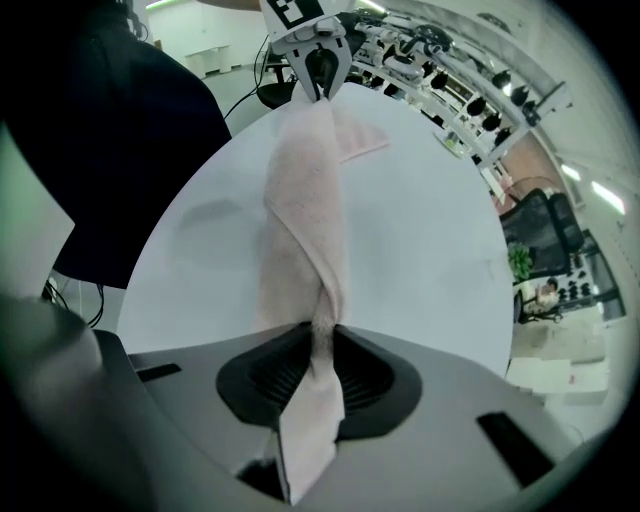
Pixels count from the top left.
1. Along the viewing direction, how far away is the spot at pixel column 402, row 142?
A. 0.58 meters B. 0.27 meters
B
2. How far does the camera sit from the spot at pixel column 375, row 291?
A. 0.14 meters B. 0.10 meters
A
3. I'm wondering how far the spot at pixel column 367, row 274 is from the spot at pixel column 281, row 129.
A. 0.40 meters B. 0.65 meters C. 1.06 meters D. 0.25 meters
D
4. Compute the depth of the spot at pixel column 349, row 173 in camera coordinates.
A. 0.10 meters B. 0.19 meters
B
